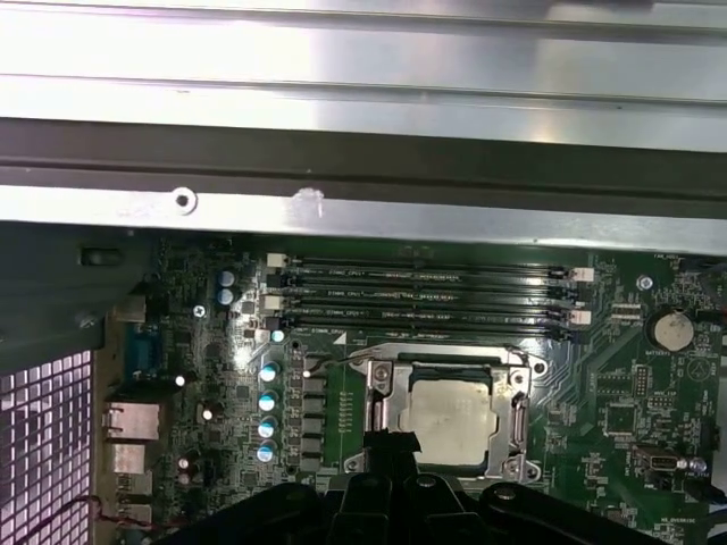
To increase the gap between the coin-shaped silver battery @ 669,330 and the socket by moving only the coin-shaped silver battery @ 669,330, do I sweep it left or right in the image? Right.
Viewed in portrait after an anticlockwise quarter-turn, does the coin-shaped silver battery @ 669,330 lie toward the bottom or top? Top.
Reading the picture upward from its lower edge, which comes last, the socket or the coin-shaped silver battery @ 669,330? The coin-shaped silver battery.
